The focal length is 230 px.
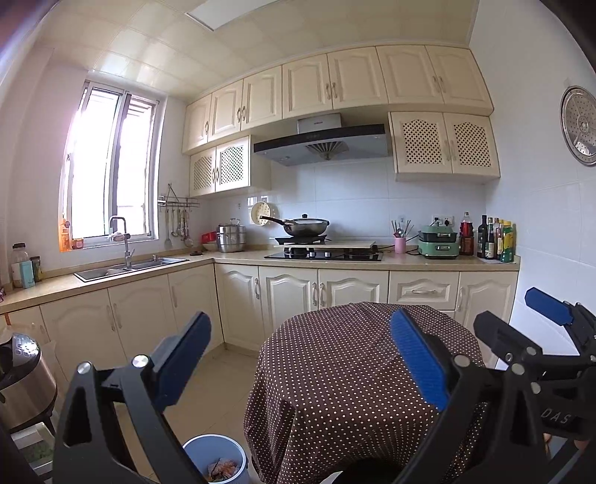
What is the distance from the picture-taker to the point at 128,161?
1.504 metres

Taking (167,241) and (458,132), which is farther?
(167,241)

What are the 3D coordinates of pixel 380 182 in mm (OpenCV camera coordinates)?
(630, -513, 1680)

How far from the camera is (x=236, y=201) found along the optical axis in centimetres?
220.0

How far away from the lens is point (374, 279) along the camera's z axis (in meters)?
1.231

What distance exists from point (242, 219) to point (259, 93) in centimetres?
119.1

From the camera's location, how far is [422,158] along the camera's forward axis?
1254mm

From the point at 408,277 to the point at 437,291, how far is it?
197 mm

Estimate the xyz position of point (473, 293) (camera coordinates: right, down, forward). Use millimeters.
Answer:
(971, 255, 1006)

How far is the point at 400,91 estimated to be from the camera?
3.735 feet

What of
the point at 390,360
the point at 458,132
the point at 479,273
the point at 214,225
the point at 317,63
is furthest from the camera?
the point at 214,225

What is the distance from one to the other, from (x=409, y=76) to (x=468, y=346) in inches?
62.01

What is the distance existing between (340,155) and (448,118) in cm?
88.3

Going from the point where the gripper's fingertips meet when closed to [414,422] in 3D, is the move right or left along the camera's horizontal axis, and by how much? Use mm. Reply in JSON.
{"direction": "right", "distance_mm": 207}

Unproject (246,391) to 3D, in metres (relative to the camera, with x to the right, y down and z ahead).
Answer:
(-0.344, 0.915, 1.244)

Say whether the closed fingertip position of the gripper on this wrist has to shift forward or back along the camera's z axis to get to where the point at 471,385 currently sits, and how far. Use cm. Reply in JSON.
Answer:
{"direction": "back", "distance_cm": 7.5}

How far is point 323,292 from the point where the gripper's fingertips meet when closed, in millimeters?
1257

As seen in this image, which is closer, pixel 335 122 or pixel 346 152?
pixel 335 122

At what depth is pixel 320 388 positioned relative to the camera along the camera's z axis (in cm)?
40.7

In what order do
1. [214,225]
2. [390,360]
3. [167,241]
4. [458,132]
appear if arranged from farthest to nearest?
[214,225] → [167,241] → [458,132] → [390,360]

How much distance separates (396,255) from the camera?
141.6cm

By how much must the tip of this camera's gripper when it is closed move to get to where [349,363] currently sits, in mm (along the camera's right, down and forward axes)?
(114, 232, 347)

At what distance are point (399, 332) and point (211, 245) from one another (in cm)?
219.9

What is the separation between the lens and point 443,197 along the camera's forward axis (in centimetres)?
149.1

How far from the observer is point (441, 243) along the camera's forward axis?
116.0 centimetres

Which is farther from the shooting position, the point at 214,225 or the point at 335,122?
the point at 214,225

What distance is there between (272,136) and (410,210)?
1.267 m
